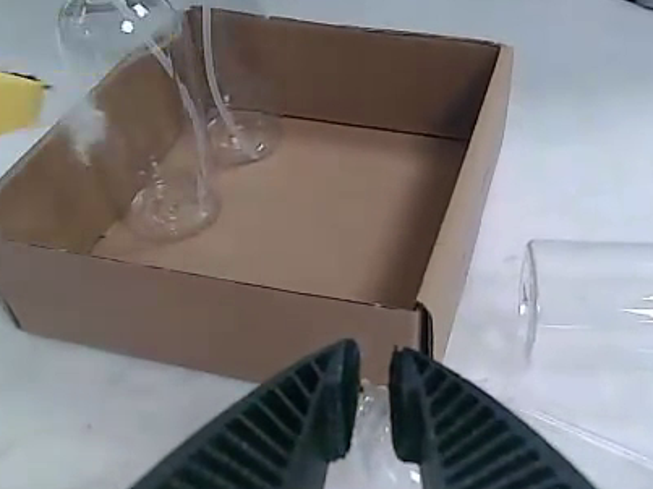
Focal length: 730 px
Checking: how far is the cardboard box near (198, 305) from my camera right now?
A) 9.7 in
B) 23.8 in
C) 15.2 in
A) 9.7 in
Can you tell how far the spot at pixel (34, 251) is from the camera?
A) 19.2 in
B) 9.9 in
B) 9.9 in
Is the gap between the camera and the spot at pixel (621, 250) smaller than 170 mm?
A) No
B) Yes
A) No
